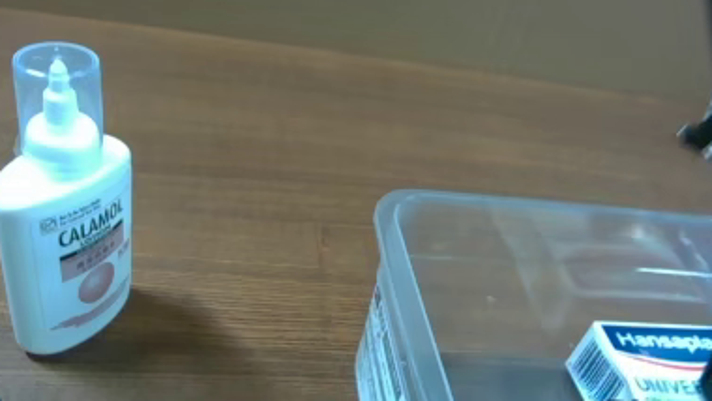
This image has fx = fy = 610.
[request] Could you estimate how far the surface at 148,186 is from the camera? Measure in centimetres. No need to be exact.
[reply] 38 centimeters.
[request] Which one is closer up, the surface at 205,392 or the surface at 448,124?
[reply] The surface at 205,392.
[request] Estimate how far the surface at 690,218 lies from the surface at 448,124 in the physical scene. Measure in centimetres. No need to be exact.
[reply] 26 centimeters.
[request] Farther one, the surface at 300,49 or the surface at 690,218?
[reply] The surface at 300,49.
[request] So how far away from us is the surface at 311,278 in this picture? Measure in centimetres. No need to be exact.
[reply] 35 centimeters.
